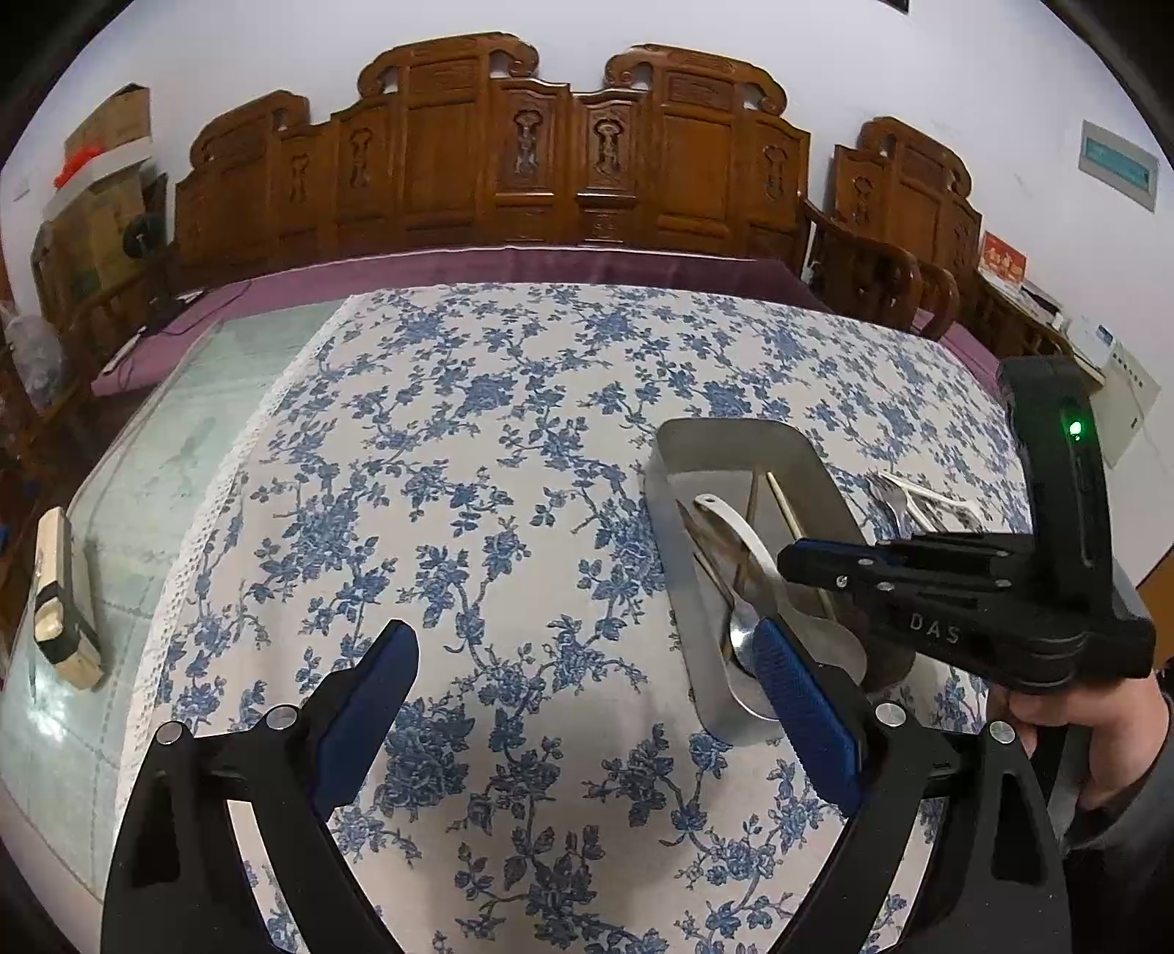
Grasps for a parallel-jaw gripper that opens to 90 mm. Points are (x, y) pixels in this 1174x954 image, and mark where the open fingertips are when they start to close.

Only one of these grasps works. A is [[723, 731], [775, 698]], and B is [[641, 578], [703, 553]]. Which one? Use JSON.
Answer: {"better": "B", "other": "off_balance"}

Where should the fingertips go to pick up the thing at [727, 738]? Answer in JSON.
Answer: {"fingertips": [[657, 622], [710, 600]]}

